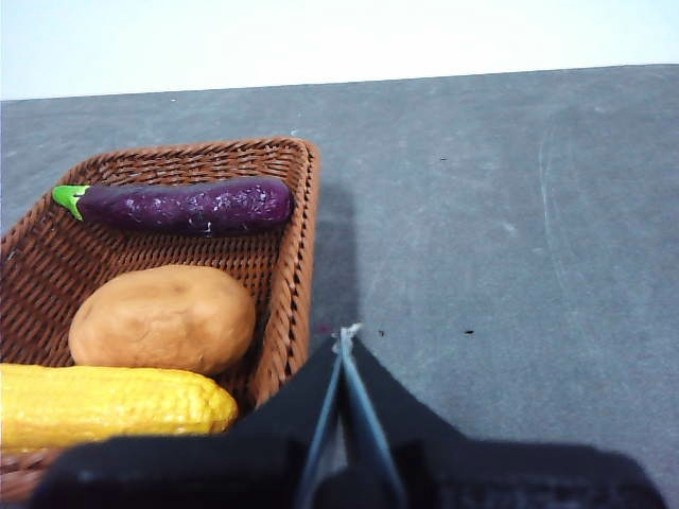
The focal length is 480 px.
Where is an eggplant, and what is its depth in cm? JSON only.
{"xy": [241, 206], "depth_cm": 29.9}
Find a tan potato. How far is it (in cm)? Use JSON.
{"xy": [180, 317], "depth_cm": 22.3}
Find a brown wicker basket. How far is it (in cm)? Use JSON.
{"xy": [57, 257], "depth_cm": 31.1}
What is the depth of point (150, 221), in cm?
30.8
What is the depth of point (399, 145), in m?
0.51
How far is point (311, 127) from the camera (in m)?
0.57
